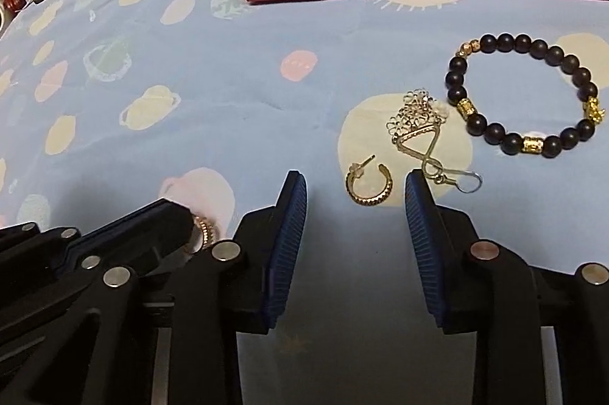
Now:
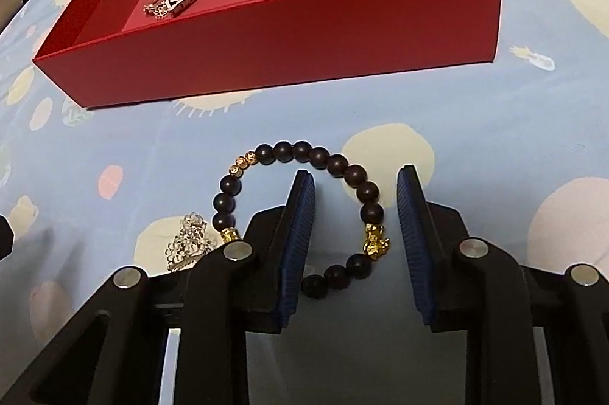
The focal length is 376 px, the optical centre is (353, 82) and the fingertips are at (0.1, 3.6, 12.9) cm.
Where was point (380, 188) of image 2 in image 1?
[591, 72]
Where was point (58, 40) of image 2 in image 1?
out of view
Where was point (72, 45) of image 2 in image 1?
out of view
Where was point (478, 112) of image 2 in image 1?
out of view
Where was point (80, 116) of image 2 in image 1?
[240, 10]
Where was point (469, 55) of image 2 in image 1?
out of view
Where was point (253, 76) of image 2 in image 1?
out of view
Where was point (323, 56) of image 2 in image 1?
out of view
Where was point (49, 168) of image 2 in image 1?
[196, 58]
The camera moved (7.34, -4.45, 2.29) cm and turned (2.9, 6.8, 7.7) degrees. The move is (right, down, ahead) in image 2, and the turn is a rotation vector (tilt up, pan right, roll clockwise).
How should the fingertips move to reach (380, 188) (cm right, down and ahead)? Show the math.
Same point in image 1: (591, 72)
Lens distortion: too large to triangulate
Depth by eye ~ 12.7 cm
Right of the camera = (x - centre x) * depth / focal length = (380 - 353) * 12.7 / 376 = 0.9 cm
Down from the camera = (y - centre y) * depth / focal length = (188 - 82) * 12.7 / 376 = 3.6 cm
From the fingertips = (right, down, depth) - fingertips = (0.9, 3.6, 12.7) - (0.1, 3.6, 12.9) = (0.8, 0.0, -0.2) cm
Between the fingers? yes
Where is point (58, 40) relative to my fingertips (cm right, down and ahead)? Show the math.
Same point in image 1: out of view, so can't triangulate
Depth by eye ~ 17.5 cm
Right of the camera ~ -17.9 cm
Down from the camera ~ -2.5 cm
From the fingertips = (right, down, depth) - fingertips = (-17.9, -2.5, 17.5) - (0.1, 3.6, 12.9) = (-18.0, -6.1, 4.6) cm
Between the fingers? no
